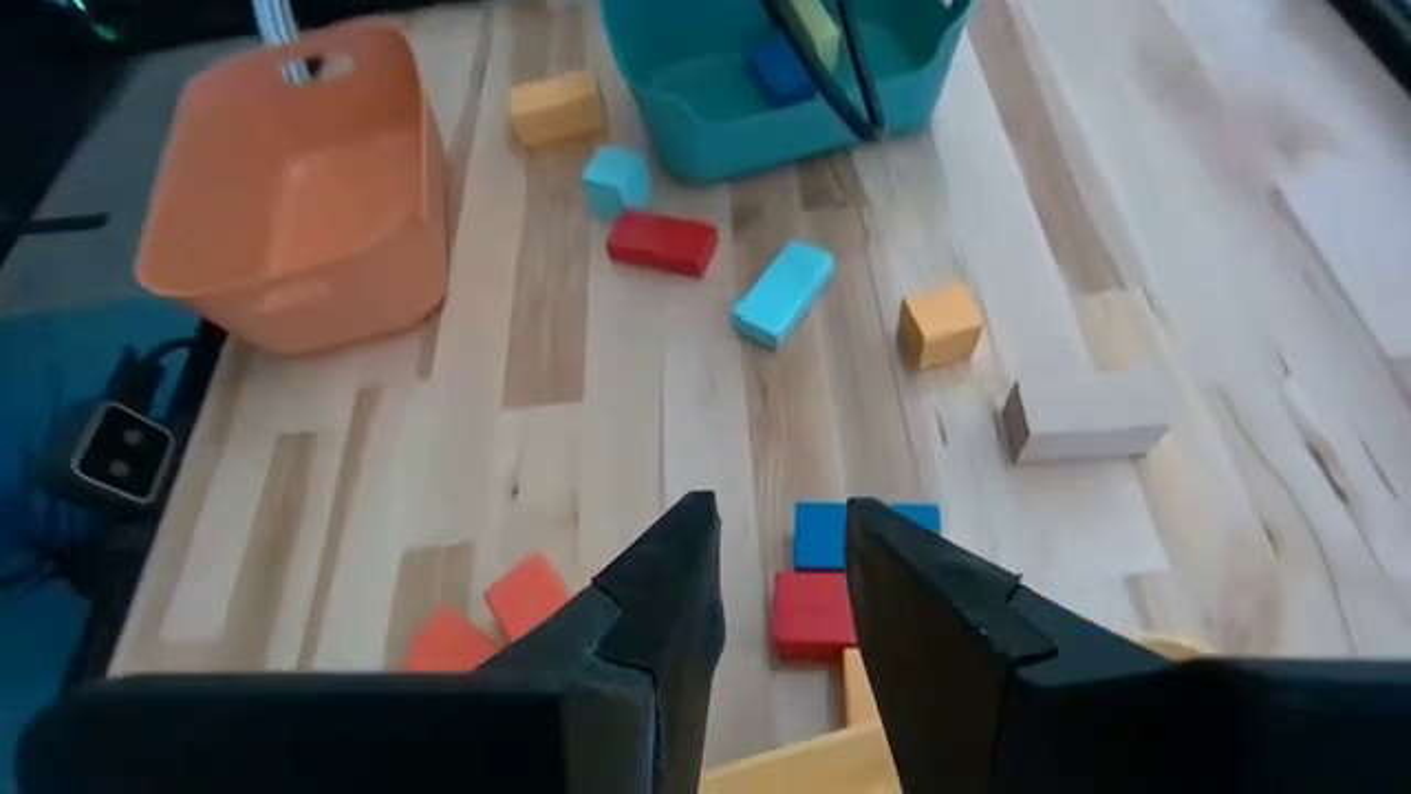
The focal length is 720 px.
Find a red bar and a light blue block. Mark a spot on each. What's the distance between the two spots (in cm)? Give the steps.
Red bar: at (653, 241), depth ≈ 41.2 cm
Light blue block: at (772, 309), depth ≈ 37.6 cm
Offset in the image plane ≈ 7.9 cm
Depth offset = 41.2 − 37.6 = 3.6 cm
Total distance = √(offset in the image plane² + depth offset²) = √(7.9² + 3.6²) = 8.7 cm
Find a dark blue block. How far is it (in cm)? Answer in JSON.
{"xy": [777, 67], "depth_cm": 47.1}
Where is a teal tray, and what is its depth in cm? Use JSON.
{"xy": [677, 40], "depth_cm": 49.1}
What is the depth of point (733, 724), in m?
0.292
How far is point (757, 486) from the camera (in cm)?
34.4
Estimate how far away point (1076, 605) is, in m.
0.299
